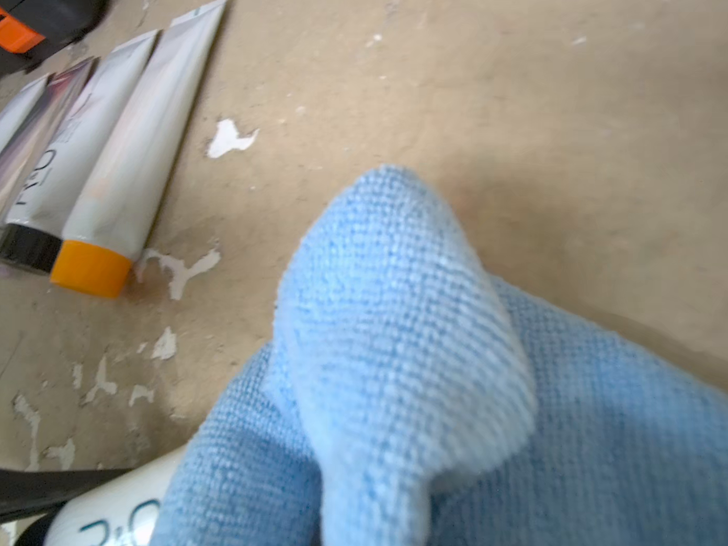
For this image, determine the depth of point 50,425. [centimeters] I'd say 17.7 centimeters.
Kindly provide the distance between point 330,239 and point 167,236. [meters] Approximately 0.140 meters.
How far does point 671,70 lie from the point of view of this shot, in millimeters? Around 104 millimeters.
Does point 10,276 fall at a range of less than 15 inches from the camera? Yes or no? yes
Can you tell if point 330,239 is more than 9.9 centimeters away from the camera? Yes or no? no
